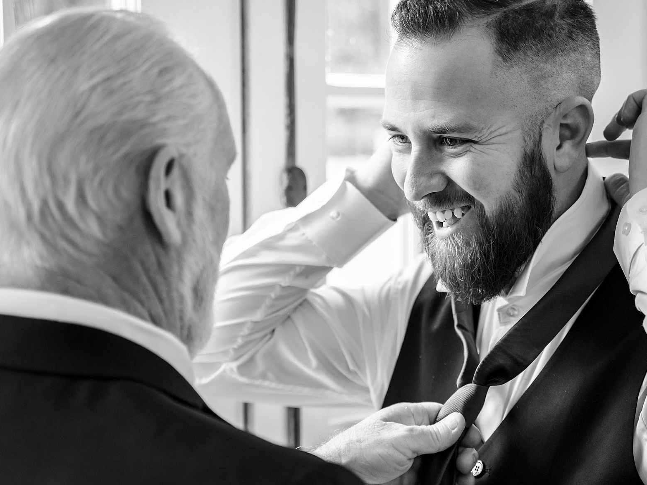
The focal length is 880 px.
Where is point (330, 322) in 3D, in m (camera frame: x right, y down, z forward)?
(0.01, 0.14, 1.56)

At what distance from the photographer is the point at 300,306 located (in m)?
1.57

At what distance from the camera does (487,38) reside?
1.22m

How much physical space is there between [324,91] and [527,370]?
71 centimetres

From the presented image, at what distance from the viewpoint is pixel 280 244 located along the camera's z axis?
150cm

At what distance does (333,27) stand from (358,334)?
62cm

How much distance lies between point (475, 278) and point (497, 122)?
230 mm

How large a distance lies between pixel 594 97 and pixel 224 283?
3.11 feet

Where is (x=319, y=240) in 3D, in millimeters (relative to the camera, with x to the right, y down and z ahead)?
(-6, -3, 1467)

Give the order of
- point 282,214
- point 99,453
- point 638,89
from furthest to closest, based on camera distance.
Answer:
1. point 638,89
2. point 282,214
3. point 99,453

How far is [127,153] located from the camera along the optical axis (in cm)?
73

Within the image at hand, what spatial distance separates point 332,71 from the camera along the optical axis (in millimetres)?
1760

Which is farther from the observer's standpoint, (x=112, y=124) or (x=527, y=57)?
(x=527, y=57)

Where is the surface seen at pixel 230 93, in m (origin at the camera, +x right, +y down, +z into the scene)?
(-0.17, -0.27, 1.63)

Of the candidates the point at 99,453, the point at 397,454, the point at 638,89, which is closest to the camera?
the point at 99,453

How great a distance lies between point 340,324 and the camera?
5.11 ft

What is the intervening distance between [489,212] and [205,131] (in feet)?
1.94

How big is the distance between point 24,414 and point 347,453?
0.51 metres

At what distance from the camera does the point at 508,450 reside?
118cm

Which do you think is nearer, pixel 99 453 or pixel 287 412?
pixel 99 453

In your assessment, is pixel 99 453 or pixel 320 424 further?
pixel 320 424

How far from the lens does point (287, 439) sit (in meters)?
1.73

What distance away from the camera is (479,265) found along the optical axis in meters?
1.28
